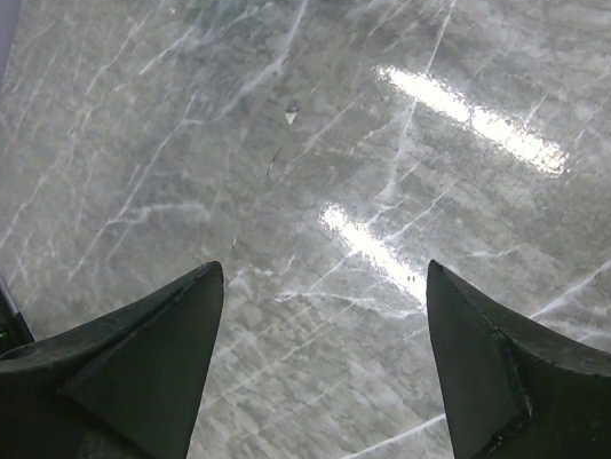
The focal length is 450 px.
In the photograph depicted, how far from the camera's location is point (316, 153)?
297 millimetres

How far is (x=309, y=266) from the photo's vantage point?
30.2cm

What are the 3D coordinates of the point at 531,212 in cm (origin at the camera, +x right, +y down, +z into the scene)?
(11.1, -0.8, 21.3)

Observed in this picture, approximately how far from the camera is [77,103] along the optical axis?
0.504 meters

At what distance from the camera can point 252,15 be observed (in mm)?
334

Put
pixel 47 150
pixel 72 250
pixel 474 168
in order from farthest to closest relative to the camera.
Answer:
pixel 47 150 → pixel 72 250 → pixel 474 168

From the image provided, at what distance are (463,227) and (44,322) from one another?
0.523 meters

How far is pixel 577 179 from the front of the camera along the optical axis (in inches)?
7.88

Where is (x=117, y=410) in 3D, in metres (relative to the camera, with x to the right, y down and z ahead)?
(-0.034, 0.032, 0.083)

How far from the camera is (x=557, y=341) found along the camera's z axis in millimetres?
81

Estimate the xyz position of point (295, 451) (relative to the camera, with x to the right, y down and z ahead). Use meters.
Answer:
(-0.006, 0.152, 0.311)

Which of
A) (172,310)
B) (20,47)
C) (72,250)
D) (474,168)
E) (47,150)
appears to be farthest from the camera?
(20,47)

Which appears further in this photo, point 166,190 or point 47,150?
point 47,150

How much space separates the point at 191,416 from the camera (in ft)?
0.404

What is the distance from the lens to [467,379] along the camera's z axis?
0.099 metres

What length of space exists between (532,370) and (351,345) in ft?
0.726

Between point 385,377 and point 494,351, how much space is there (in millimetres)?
198

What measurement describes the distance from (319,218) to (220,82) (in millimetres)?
146

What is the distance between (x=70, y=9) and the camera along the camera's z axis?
51.3 cm

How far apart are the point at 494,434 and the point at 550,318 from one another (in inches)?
5.99

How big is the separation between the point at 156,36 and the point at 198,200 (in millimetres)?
163

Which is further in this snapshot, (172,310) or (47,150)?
(47,150)

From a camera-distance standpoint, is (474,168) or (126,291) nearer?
(474,168)
